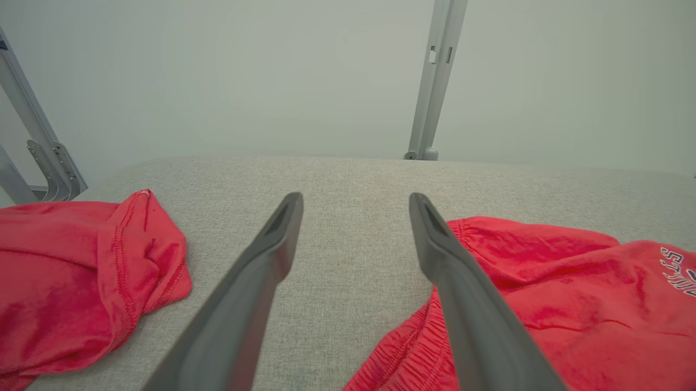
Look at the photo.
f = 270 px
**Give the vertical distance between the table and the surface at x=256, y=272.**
135mm

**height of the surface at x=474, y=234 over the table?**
35mm

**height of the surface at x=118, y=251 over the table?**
33mm

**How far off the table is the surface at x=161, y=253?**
19mm

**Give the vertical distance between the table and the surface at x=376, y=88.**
29mm

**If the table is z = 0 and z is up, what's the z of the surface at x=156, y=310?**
0mm

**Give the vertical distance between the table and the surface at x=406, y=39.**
135mm

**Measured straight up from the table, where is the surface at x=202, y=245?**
0mm

